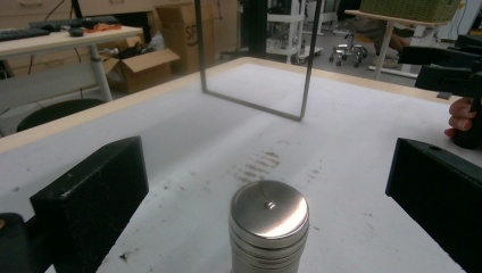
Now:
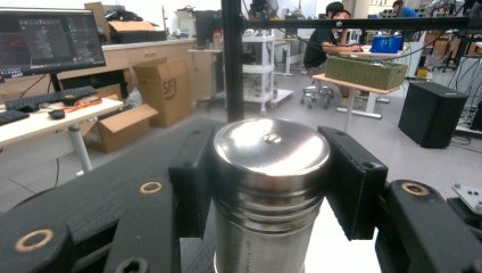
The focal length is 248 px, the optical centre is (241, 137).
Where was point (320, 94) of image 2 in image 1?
[351, 51]
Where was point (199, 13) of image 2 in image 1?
out of view
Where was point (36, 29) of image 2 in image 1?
out of view
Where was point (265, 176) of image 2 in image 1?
moved
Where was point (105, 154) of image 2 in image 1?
[126, 94]
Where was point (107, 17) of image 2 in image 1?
out of view
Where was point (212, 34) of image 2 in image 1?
out of view
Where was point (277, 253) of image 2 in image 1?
out of view
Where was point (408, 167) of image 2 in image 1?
hidden
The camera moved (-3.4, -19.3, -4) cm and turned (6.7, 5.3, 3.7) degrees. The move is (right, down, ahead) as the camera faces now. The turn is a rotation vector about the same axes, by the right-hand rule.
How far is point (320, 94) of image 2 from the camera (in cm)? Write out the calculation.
Same point in image 1: (351, 51)
Lens distortion: small
Without the rotation = (351, 51) rotated by (-6.7, -5.3, -3.7) degrees = (317, 79)
Parallax in y = 79 - 94 = -15 px
Pixels from centre = 79 - 137 = -58 px
Depth = (focal length × move down - pixels from centre × move ahead) / parallax = (248 × (-19.3) - (-58) × (-4)) / (-15) = (-4786.4 - 232) / (-15) = -5018.4 / (-15) = 334.6 cm
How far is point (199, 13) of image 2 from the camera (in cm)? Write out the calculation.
Same point in image 1: out of view, so can't triangulate
Estimated depth ≈ 266.8 cm
